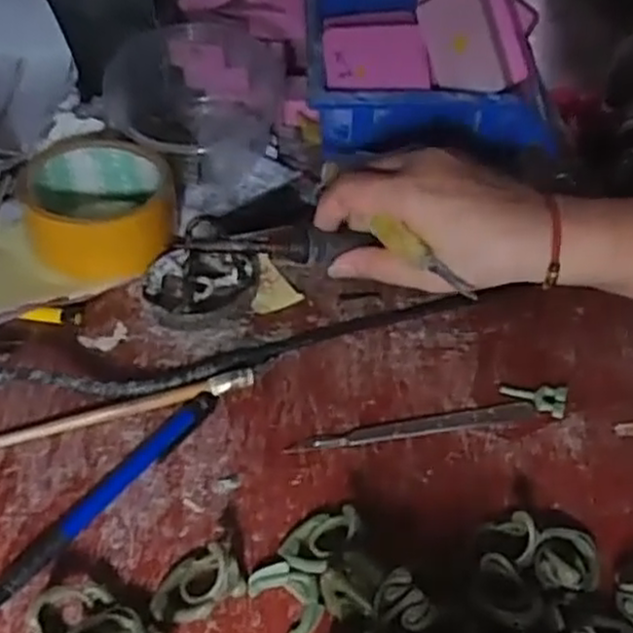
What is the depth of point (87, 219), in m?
0.44
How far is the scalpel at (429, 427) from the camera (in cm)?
38.6
